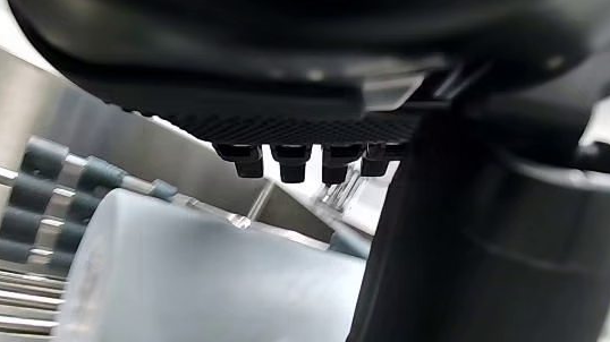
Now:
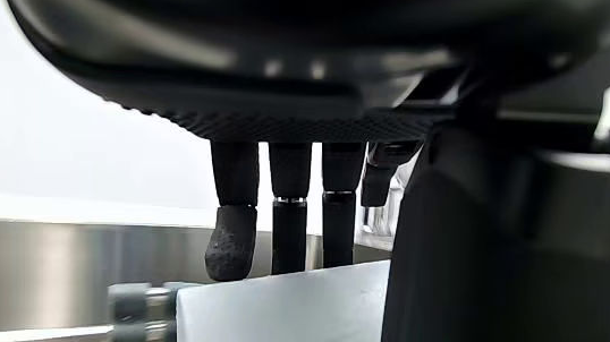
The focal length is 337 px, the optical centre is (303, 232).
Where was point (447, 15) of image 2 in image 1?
on the gripper
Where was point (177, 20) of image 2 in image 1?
on the gripper
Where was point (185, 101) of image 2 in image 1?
on the gripper
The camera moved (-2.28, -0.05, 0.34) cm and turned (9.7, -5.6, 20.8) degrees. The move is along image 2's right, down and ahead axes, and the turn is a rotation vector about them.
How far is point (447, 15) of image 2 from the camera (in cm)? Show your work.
Same point in image 1: it moves with the camera, so can't triangulate
Estimated depth: about 4.3 cm
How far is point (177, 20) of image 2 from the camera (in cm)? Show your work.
Same point in image 1: it moves with the camera, so can't triangulate
Estimated depth: about 4.5 cm
